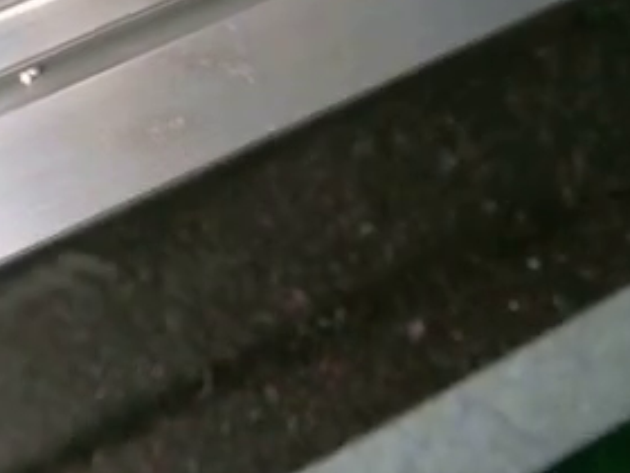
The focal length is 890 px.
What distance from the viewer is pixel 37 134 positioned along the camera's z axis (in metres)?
0.209

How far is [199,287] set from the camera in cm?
3.7

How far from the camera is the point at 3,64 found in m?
0.207

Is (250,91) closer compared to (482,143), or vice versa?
(482,143)

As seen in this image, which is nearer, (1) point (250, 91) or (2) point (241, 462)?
(2) point (241, 462)

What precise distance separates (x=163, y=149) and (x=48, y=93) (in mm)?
30

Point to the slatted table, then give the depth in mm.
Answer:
(156, 57), 213 mm

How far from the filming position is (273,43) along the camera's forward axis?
21.8 cm

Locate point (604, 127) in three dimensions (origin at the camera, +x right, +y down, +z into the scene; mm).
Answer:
(13, -5, 40)

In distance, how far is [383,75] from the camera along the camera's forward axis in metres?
0.224

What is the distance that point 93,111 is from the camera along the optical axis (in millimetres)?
211

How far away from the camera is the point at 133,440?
0.038m

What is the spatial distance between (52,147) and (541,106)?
0.609 feet

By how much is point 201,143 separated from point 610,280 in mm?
182

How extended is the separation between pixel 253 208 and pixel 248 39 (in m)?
0.186

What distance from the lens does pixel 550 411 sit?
0.041 metres

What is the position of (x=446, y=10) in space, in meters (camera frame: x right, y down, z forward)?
(0.034, -0.058, 0.226)
